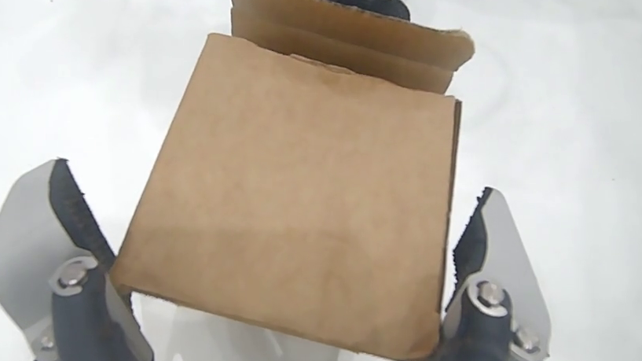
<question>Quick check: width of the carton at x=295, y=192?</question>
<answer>3.4 inches</answer>
